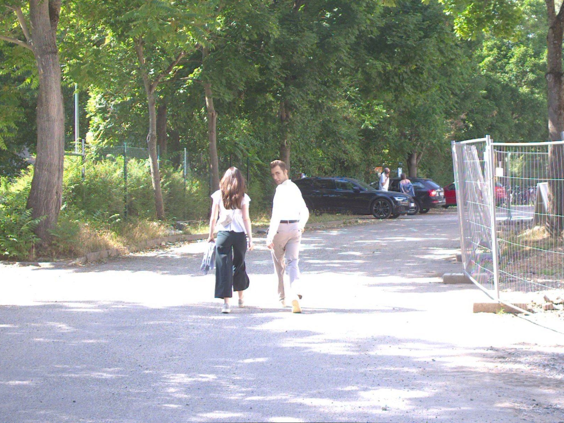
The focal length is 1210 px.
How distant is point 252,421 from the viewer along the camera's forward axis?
7.83 m

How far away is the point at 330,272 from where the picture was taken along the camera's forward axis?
19.3 m

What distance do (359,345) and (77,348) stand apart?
2.60 m

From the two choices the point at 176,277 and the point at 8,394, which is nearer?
the point at 8,394

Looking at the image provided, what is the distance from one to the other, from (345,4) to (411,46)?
7.80 ft

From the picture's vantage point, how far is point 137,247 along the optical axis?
23126 mm

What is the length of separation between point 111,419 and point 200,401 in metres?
0.90

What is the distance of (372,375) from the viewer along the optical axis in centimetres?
973

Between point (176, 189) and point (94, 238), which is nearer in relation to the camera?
point (94, 238)

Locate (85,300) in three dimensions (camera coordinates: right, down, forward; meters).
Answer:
(-2.47, 1.11, 15.16)

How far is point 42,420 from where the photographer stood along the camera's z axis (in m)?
7.83

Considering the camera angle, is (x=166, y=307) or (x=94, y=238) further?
(x=94, y=238)

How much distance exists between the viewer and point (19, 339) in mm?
11582

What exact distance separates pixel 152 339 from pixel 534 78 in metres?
60.2

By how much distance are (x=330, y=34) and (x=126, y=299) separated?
1768 centimetres

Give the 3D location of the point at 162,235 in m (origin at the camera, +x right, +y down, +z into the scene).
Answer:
(-2.50, 0.50, 25.24)

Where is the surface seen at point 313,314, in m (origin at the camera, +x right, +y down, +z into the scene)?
(0.36, 1.17, 13.78)

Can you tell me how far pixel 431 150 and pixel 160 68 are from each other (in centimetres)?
3198

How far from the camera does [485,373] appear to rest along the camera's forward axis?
384 inches

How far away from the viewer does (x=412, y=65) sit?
33882 mm

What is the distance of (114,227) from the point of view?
23.6 metres

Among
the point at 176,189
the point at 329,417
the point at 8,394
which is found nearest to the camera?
the point at 329,417

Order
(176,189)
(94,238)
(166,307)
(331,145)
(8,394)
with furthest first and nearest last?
(331,145) > (176,189) > (94,238) > (166,307) > (8,394)
